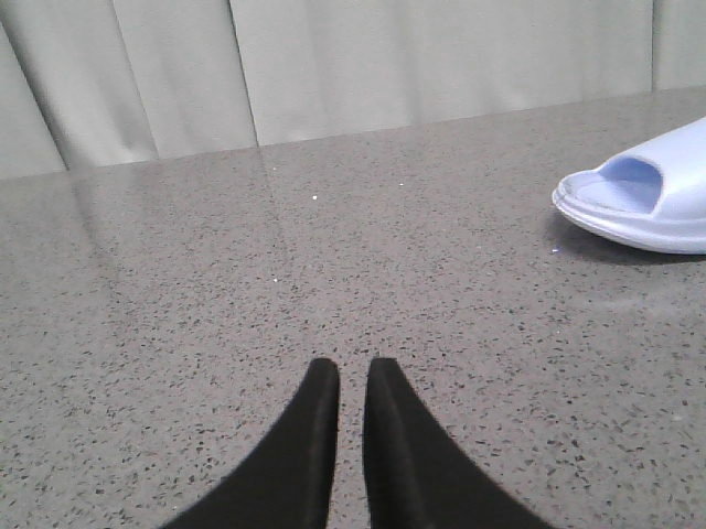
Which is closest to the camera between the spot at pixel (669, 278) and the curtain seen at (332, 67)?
The spot at pixel (669, 278).
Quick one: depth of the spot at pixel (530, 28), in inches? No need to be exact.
22 in.
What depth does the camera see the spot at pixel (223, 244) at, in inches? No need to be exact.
15 in.
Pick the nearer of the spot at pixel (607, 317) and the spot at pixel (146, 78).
The spot at pixel (607, 317).
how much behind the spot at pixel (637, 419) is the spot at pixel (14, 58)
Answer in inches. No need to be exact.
15 in.
